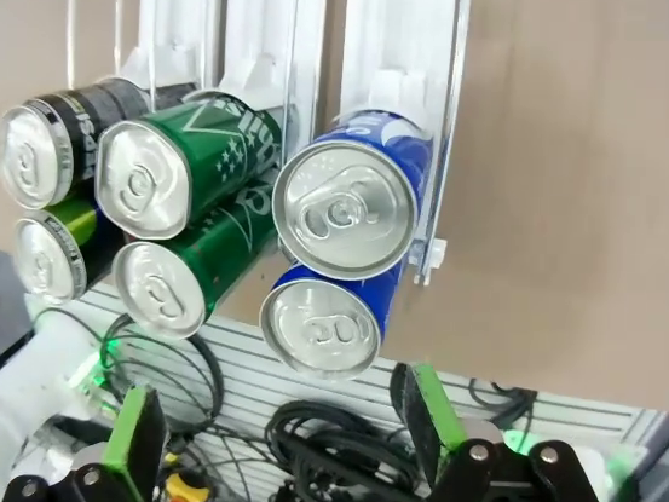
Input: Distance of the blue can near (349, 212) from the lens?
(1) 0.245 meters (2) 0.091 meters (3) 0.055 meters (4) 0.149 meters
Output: 4
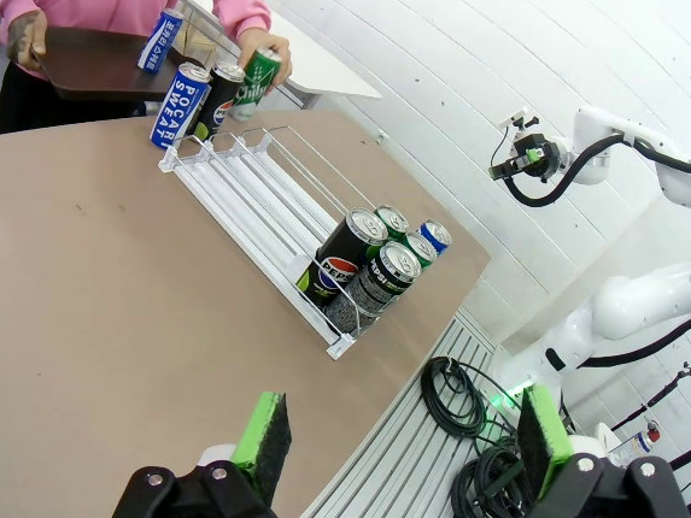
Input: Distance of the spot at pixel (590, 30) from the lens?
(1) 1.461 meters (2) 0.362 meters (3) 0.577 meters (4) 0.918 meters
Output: 1
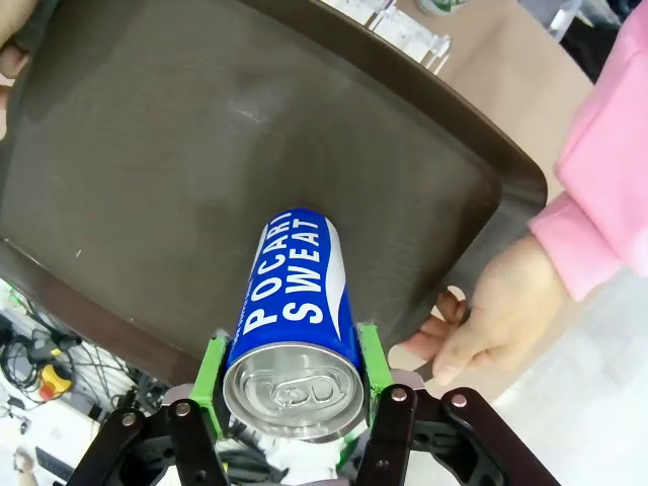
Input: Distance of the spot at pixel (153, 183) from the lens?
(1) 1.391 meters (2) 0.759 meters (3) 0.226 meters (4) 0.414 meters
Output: 3
